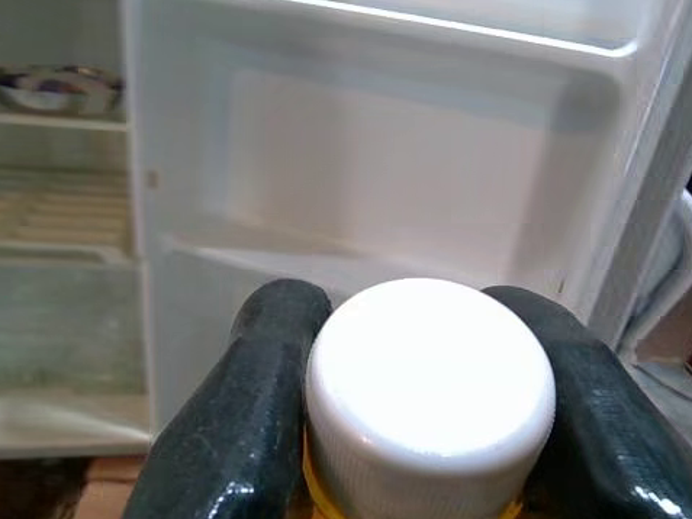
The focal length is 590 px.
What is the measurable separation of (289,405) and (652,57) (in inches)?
13.36

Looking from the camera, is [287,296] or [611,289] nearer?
[287,296]

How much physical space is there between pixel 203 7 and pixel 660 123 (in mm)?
310

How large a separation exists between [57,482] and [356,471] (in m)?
1.051

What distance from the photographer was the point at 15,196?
830 millimetres

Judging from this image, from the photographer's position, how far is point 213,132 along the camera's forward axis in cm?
50.0

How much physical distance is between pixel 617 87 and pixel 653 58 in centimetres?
3.2

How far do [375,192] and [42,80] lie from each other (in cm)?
42.6

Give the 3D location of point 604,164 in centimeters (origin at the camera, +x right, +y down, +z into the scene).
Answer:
(16.8, -6.2, 38.2)

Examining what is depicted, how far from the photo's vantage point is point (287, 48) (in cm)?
44.9

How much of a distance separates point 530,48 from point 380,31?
9.9 centimetres

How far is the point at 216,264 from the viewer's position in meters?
0.493

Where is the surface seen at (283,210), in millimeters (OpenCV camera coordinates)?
(-54, -42, 514)

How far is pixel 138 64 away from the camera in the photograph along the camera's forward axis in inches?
16.65

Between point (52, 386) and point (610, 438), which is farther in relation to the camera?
point (52, 386)

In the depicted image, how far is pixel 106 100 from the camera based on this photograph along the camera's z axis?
0.667 m

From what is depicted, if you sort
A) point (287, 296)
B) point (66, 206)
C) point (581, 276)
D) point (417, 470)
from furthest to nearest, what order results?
point (66, 206) → point (581, 276) → point (287, 296) → point (417, 470)

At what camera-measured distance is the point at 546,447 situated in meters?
0.067

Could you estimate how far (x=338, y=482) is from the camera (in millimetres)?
65

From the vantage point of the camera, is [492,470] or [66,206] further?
[66,206]

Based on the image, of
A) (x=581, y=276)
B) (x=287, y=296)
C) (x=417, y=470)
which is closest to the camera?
(x=417, y=470)

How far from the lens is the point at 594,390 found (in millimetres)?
65

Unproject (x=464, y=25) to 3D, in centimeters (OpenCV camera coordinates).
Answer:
(7.3, -14.4, 36.7)
